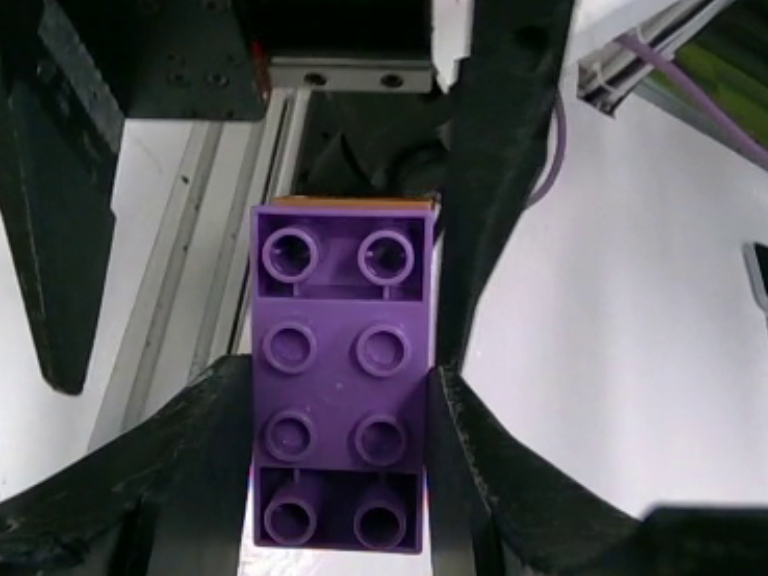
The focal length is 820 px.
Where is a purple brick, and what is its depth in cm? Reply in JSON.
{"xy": [340, 310], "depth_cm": 14.2}
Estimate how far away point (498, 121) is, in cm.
15.4
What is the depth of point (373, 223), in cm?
14.4
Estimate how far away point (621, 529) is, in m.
0.073
